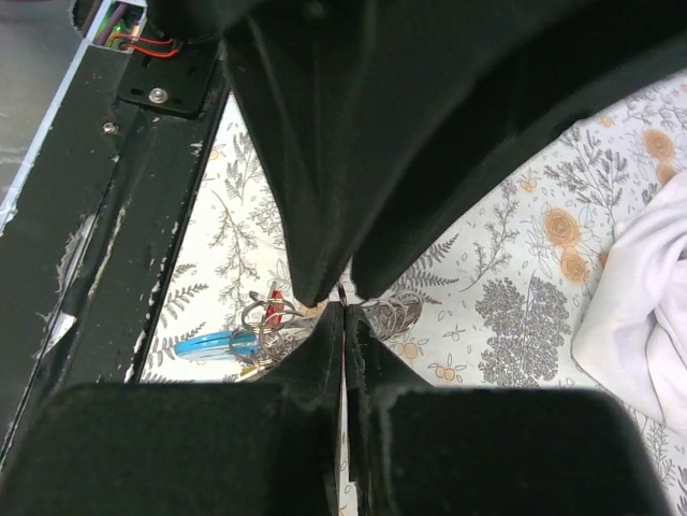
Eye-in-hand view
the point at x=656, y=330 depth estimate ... 0.370 meters
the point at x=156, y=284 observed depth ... 0.319 meters
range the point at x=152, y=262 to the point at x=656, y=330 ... 0.433 meters
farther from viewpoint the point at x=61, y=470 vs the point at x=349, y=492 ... the point at x=349, y=492
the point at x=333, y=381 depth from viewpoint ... 0.082 meters
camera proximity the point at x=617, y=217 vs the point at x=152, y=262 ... the point at x=152, y=262
